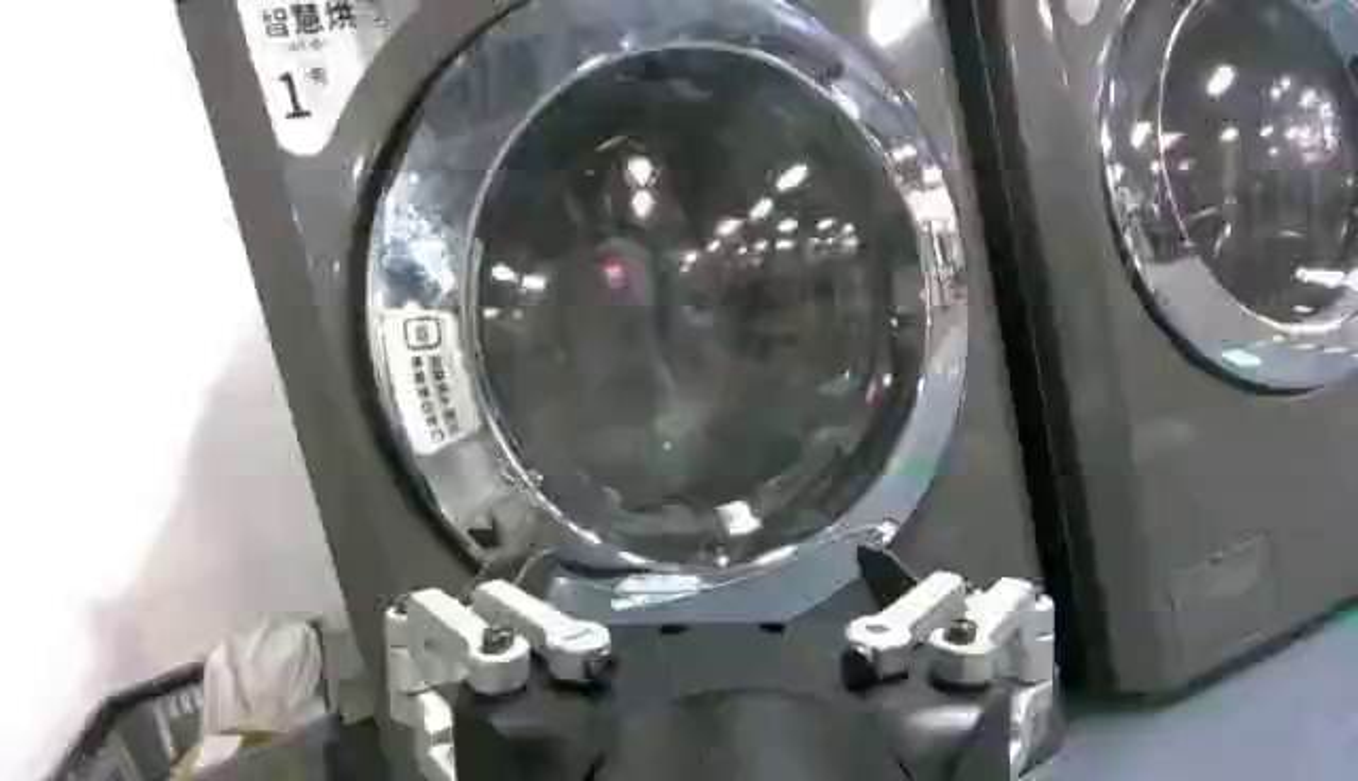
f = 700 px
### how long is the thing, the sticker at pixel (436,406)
10.3 cm

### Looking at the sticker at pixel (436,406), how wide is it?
4.9 cm

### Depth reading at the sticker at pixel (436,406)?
52.9 cm

